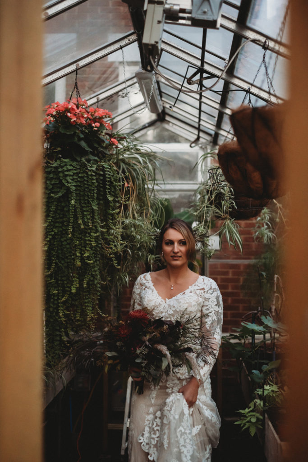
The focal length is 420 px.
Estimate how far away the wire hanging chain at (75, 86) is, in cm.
291.8
